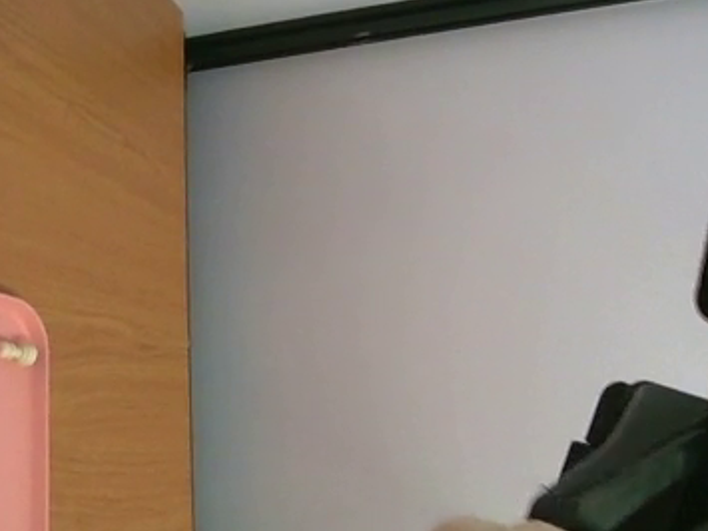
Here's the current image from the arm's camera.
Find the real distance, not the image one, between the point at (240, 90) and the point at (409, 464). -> 479 millimeters
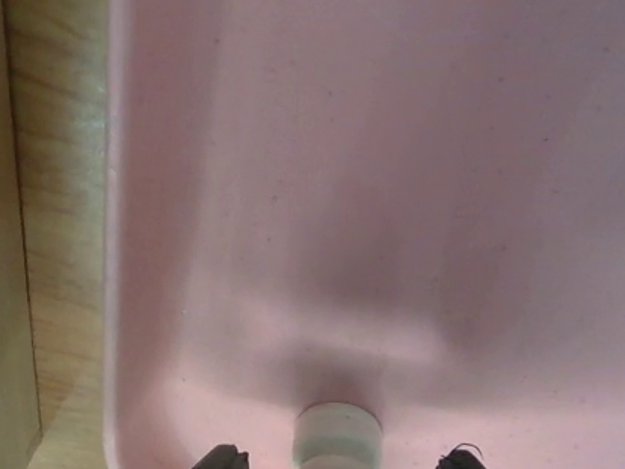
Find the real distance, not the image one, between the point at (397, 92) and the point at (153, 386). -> 63 millimeters
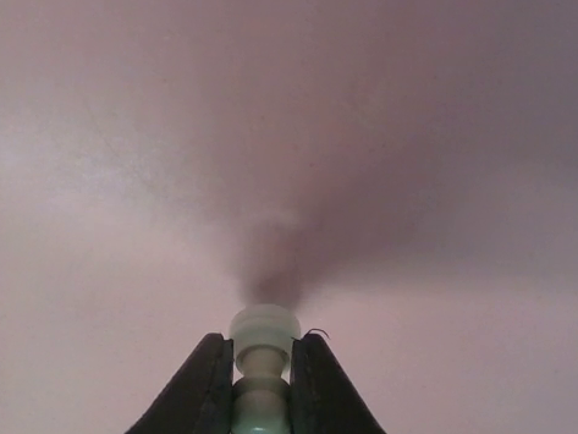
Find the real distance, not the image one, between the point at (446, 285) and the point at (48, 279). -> 94 millimeters
